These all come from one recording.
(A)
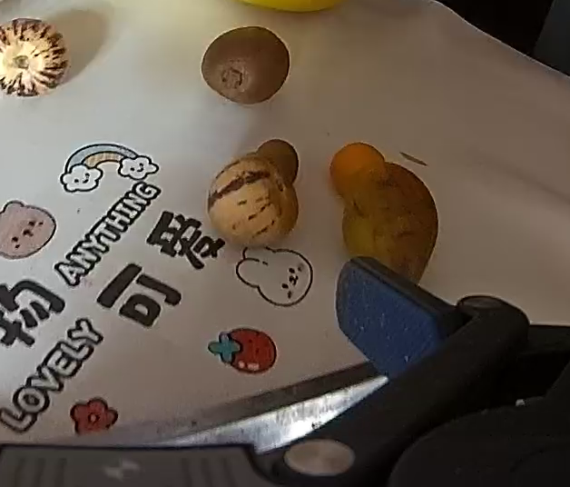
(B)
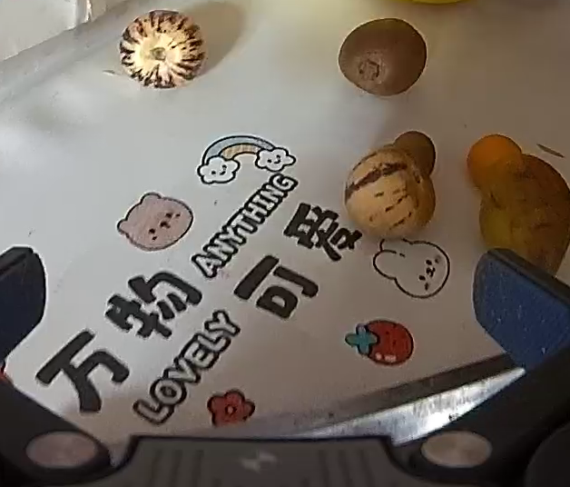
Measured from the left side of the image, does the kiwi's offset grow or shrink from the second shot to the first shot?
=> shrink
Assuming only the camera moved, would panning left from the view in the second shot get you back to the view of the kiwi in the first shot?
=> no
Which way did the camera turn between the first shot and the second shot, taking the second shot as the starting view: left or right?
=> right
